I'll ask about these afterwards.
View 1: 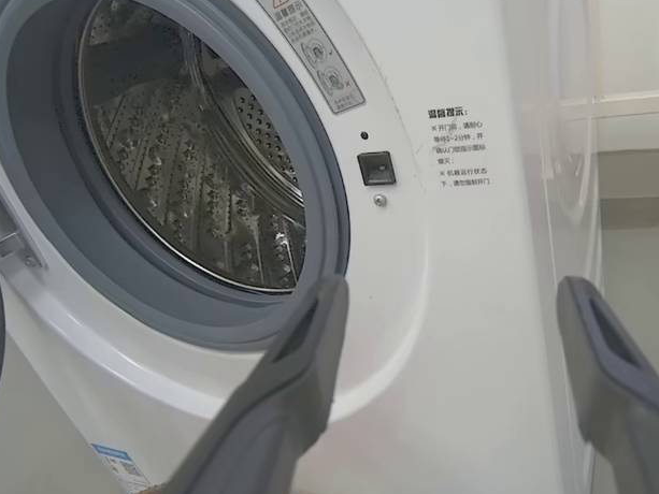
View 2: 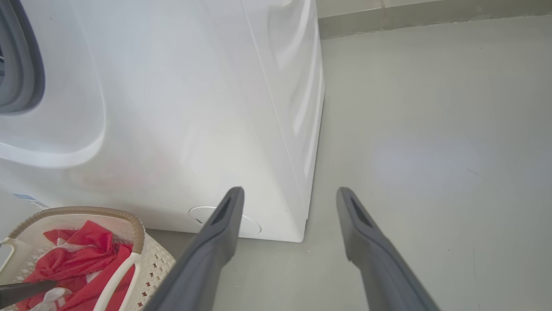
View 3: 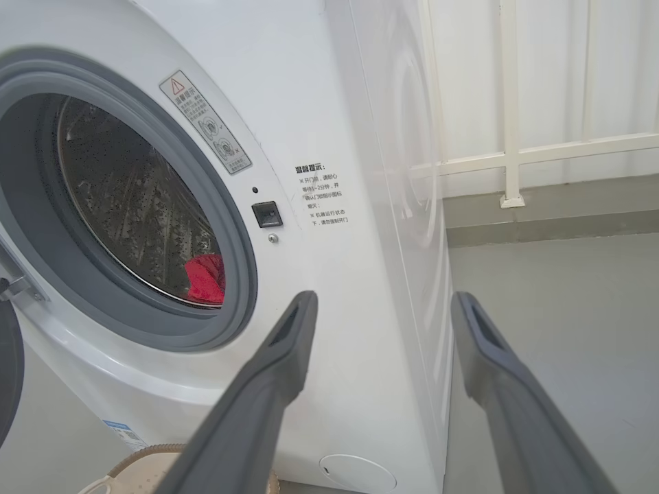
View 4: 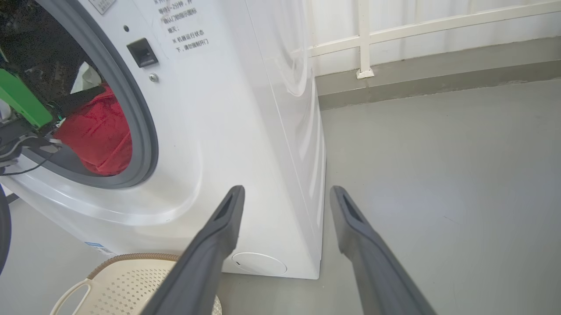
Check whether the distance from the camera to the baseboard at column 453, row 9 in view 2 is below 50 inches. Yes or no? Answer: yes
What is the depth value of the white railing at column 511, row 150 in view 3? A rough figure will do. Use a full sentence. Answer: In camera coordinates, the white railing at column 511, row 150 in view 3 has a depth of 34 inches.
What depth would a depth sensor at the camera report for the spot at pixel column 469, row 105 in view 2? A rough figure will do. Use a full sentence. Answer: The spot at pixel column 469, row 105 in view 2 lies at roughly 18 inches from the camera.
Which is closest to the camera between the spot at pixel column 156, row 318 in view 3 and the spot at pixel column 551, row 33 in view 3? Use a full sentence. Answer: Comparing the spot at pixel column 156, row 318 in view 3 and the spot at pixel column 551, row 33 in view 3, the smaller distance from the camera belongs to the spot at pixel column 156, row 318 in view 3.
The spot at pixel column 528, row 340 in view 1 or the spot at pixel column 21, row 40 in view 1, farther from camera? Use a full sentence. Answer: Of the spot at pixel column 528, row 340 in view 1 and the spot at pixel column 21, row 40 in view 1, the one with the larger depth is the spot at pixel column 21, row 40 in view 1.
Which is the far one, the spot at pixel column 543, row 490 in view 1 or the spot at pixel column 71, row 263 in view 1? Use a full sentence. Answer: Of the spot at pixel column 543, row 490 in view 1 and the spot at pixel column 71, row 263 in view 1, the more remote from the camera is the spot at pixel column 71, row 263 in view 1.
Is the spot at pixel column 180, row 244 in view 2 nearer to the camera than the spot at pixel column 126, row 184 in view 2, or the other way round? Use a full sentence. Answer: Of the spot at pixel column 180, row 244 in view 2 and the spot at pixel column 126, row 184 in view 2, the one nearer the lens is the spot at pixel column 126, row 184 in view 2.
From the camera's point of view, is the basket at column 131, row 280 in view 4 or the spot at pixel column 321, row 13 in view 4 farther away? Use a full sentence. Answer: Looking at the spot at pixel column 321, row 13 in view 4 and the basket at column 131, row 280 in view 4, the one further back is the spot at pixel column 321, row 13 in view 4.
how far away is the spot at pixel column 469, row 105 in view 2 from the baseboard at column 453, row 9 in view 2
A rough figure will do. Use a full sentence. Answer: The spot at pixel column 469, row 105 in view 2 lies at a distance from the baseboard at column 453, row 9 in view 2 of about 16 inches.
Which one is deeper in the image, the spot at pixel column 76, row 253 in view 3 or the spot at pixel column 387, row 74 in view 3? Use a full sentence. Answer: Between the spot at pixel column 387, row 74 in view 3 and the spot at pixel column 76, row 253 in view 3, the object deeper in the scene is the spot at pixel column 76, row 253 in view 3.
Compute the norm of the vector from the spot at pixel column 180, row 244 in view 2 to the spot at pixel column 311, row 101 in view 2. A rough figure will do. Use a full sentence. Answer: The direct distance between the spot at pixel column 180, row 244 in view 2 and the spot at pixel column 311, row 101 in view 2 works out to 13 inches.
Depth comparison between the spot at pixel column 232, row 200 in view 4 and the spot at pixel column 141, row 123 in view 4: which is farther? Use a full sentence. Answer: Between the spot at pixel column 232, row 200 in view 4 and the spot at pixel column 141, row 123 in view 4, the object deeper in the scene is the spot at pixel column 141, row 123 in view 4.
